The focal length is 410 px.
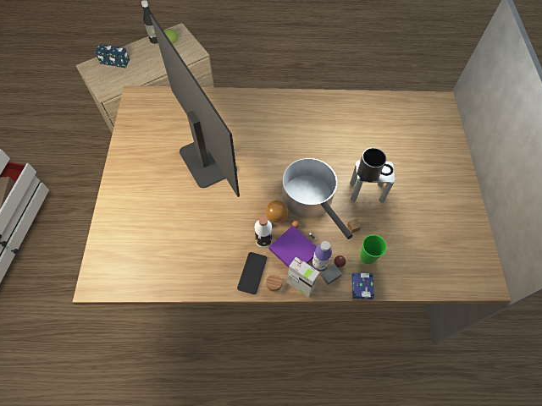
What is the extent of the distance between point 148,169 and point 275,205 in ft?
1.795

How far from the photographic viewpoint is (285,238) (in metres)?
1.500

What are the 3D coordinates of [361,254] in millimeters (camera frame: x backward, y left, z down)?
(-1453, -321, 182)

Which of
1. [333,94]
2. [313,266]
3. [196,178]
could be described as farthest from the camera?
[333,94]

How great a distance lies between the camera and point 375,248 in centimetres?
146.6

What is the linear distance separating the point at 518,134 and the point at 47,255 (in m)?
2.345

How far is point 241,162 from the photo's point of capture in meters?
1.683

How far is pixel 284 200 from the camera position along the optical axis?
61.54 inches

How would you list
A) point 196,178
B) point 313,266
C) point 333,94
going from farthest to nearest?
point 333,94 → point 196,178 → point 313,266

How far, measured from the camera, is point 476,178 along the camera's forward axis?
5.429 ft

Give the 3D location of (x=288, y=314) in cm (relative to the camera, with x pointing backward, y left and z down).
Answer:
(-217.9, -9.3, 58.9)

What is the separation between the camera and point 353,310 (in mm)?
2188

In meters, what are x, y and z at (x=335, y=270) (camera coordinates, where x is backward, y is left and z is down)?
(-1.434, -0.227, 0.235)

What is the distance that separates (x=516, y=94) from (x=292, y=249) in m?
0.942

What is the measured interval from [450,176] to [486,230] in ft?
0.851

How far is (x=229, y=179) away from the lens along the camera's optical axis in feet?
4.727

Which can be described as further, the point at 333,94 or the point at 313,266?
the point at 333,94

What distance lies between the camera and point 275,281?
4.665ft

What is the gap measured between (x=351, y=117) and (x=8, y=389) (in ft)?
6.714

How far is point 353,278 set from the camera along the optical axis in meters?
1.420

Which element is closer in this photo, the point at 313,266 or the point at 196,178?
the point at 313,266

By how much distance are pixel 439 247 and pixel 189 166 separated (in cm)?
101.4

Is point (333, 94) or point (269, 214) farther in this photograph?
point (333, 94)
